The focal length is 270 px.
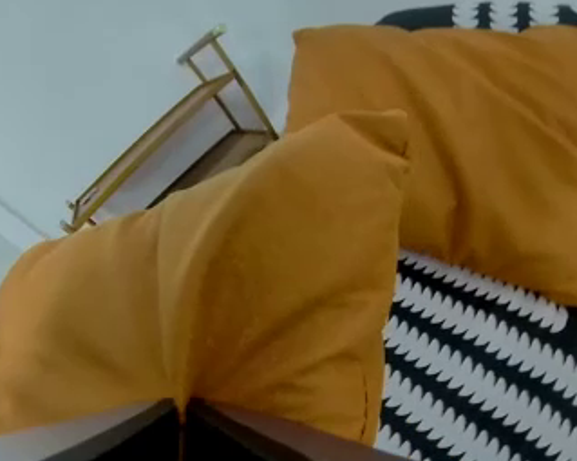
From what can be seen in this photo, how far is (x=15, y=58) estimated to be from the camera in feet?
1.762

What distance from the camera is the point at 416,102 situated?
0.358 m

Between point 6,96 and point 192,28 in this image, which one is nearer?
point 6,96

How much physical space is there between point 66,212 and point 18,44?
62.0cm

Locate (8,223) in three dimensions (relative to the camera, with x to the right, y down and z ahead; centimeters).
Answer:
(-94.8, -6.9, 63.0)

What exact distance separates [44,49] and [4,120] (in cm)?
27.2

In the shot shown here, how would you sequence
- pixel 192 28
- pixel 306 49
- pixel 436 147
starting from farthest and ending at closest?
pixel 192 28
pixel 306 49
pixel 436 147

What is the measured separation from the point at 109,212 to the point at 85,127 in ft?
1.072

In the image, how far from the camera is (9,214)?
2.061ft

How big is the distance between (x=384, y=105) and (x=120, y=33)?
0.908 metres

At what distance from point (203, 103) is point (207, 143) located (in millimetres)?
338

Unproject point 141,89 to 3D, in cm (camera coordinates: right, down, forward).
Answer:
(-47.7, -52.4, 84.1)

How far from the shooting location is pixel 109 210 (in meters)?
0.883

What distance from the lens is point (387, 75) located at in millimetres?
387

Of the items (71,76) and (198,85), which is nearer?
(71,76)

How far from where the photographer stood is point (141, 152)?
0.652 m

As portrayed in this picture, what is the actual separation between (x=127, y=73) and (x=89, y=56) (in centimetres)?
14.2

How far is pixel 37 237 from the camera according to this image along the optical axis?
711 millimetres

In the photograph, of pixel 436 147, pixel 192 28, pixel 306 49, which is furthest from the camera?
pixel 192 28

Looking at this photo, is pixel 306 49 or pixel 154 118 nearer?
pixel 306 49

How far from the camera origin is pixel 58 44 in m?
0.617

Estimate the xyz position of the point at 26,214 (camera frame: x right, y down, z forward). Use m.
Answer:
(-0.897, -0.098, 0.678)

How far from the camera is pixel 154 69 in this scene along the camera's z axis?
0.847 metres
